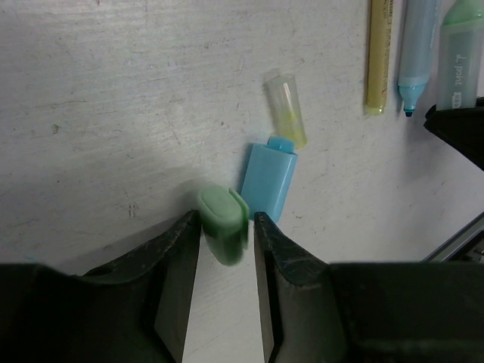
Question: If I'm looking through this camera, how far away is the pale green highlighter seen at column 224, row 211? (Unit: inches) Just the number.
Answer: 5.4

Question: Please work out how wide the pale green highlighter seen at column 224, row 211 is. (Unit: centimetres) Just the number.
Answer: 2.3

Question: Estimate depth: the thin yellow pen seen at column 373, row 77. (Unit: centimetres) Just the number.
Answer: 18.5

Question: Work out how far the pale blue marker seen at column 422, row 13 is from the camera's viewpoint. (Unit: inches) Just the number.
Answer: 7.2

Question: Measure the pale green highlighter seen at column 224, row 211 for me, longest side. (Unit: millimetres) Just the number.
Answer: 41

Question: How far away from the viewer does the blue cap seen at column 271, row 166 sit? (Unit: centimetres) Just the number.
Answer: 14.8

